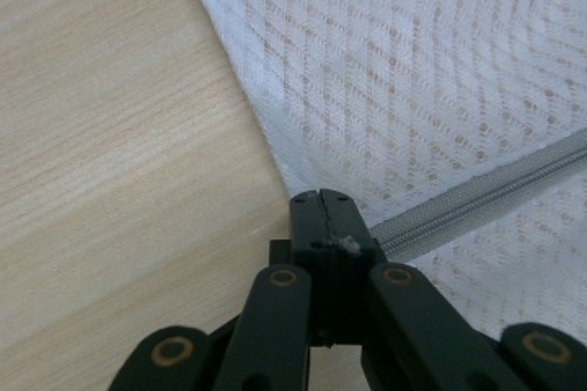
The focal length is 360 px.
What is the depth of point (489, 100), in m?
0.121
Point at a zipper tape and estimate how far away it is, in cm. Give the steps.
Position in the image: (499, 186)
Endpoints: (502, 166), (520, 202)
Span in pixels = √((520 − 502)² + (202 − 166)²) = 40 px
Actual span ≈ 1.4 cm
Depth = focal length × actual span / span in pixels = 360 × 1.4 / 40 = 12.6 cm
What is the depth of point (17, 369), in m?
0.108
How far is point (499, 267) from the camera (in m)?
0.119
